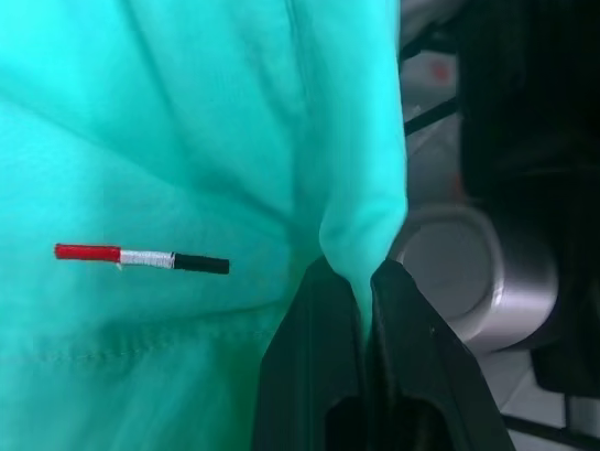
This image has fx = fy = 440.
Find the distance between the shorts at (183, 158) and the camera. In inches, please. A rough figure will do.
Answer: 4 inches
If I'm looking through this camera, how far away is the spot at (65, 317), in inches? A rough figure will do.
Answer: 4 inches
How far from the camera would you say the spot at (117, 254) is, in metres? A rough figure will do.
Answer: 0.10 metres
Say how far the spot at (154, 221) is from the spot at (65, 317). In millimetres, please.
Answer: 27 millimetres
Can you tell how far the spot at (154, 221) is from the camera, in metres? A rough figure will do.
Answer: 0.10 metres
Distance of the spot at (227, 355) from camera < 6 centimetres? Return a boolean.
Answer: false
